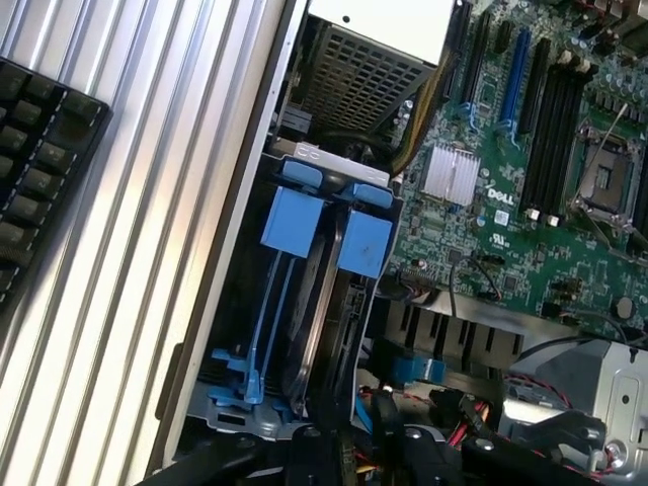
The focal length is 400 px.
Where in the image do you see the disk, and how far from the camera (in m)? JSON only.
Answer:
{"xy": [323, 303], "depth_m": 0.177}

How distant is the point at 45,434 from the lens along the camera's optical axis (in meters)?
0.287

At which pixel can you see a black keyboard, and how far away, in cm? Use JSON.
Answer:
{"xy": [41, 172], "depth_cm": 25.5}

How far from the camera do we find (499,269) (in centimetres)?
34.1

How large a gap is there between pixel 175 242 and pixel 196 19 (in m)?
0.180

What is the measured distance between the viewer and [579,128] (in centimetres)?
36.5

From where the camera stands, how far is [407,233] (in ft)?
1.061

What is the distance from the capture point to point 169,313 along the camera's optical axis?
0.306 metres

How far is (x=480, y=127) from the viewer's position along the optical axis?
342mm

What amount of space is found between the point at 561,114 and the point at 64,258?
0.431 meters

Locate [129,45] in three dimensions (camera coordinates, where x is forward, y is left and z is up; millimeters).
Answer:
(304, 150, 157)

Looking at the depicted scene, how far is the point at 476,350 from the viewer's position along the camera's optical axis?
252mm

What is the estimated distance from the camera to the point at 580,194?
36.0 centimetres

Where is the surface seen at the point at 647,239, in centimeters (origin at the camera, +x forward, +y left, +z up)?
(36.8, -30.3, 0.8)

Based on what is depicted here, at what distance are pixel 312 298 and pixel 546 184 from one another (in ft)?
0.902

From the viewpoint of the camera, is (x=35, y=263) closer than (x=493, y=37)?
Yes

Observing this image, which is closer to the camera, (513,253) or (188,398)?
(188,398)

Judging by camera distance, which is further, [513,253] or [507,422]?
[513,253]

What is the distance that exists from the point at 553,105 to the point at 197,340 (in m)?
0.368
